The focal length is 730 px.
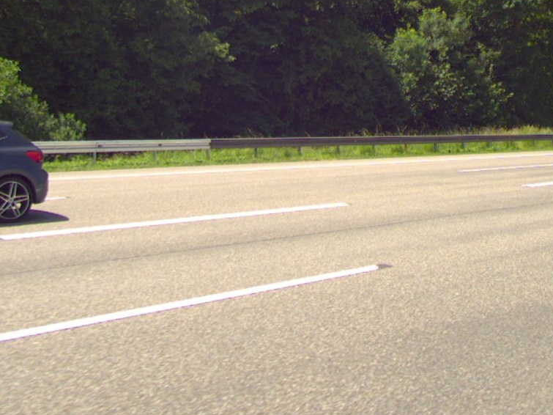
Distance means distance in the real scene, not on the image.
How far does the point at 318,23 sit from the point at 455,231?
3394 centimetres

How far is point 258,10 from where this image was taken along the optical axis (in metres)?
39.9

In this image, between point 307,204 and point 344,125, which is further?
point 344,125

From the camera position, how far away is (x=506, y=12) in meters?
52.0

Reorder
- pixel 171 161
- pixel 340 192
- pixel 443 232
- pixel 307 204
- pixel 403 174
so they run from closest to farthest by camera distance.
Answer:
pixel 443 232
pixel 307 204
pixel 340 192
pixel 403 174
pixel 171 161

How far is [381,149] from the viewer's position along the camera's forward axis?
28.9 m

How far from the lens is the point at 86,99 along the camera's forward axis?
31.0 m

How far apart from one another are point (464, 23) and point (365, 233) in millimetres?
43230

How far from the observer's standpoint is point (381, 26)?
2090 inches

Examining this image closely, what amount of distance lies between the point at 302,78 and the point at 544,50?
24.8 metres

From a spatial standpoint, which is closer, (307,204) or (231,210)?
(231,210)

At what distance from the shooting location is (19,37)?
3043 cm

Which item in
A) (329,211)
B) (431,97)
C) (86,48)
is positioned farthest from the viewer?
(431,97)

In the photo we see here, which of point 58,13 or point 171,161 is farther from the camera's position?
point 58,13

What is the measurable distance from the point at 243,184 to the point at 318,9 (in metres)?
28.0

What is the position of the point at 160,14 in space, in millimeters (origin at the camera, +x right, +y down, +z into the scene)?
(-5634, -9005, 34556)

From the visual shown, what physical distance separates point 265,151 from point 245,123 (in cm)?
962

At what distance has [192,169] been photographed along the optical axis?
65.7 ft

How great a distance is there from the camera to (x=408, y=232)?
9.43 meters

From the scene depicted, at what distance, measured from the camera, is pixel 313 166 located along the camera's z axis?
2137cm

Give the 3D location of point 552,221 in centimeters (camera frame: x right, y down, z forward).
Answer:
(399, 18, 1063)

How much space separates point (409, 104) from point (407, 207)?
117ft

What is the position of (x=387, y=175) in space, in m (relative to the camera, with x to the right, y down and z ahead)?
(2.80, -0.78, 18.45)
